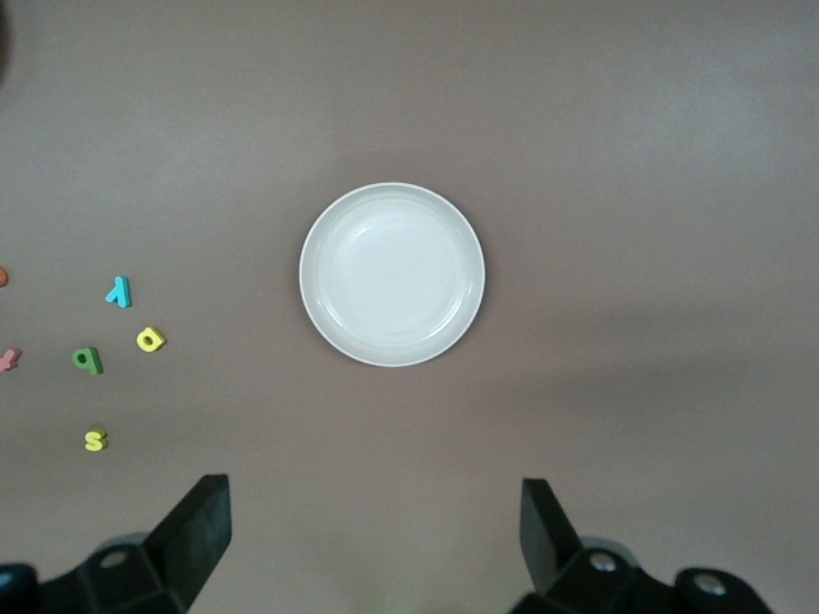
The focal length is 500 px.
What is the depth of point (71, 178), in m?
0.539
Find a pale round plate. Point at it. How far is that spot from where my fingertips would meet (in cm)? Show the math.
Where the fingertips would meet: at (380, 489), depth ≈ 16.4 cm
Pale round plate: at (390, 267), depth ≈ 55.1 cm
Forward = object depth - fingertip depth = 55.1 - 16.4 = 38.7 cm
Right of the fingertips ≈ -1.3 cm
Down from the fingertips ≈ -10.5 cm
Straight-line distance = sqrt(forward^2 + right^2 + down^2) = sqrt(38.7^2 + (-1.3)^2 + (-10.5)^2) = 40.1 cm
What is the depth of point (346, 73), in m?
0.518
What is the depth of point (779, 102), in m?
0.520
